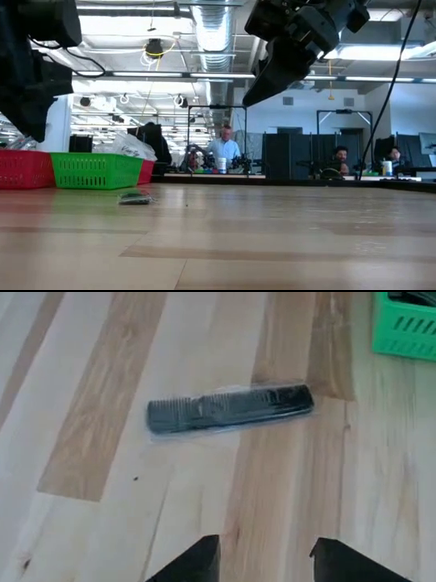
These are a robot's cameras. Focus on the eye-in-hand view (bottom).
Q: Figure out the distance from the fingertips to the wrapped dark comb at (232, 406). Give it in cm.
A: About 18.5 cm.
